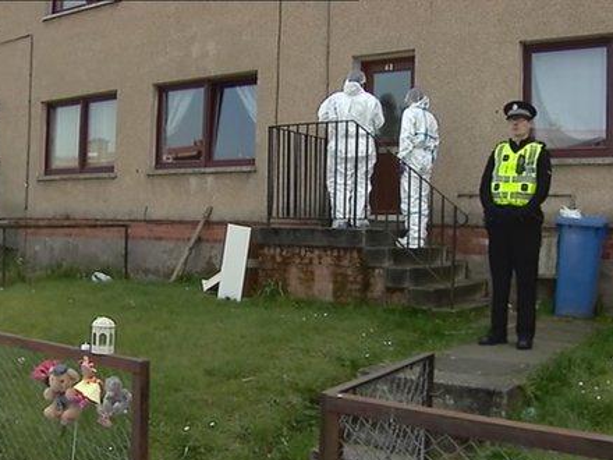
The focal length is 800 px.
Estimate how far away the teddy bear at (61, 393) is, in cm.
366.2
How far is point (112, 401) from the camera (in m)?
3.467
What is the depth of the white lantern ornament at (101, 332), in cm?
388.3
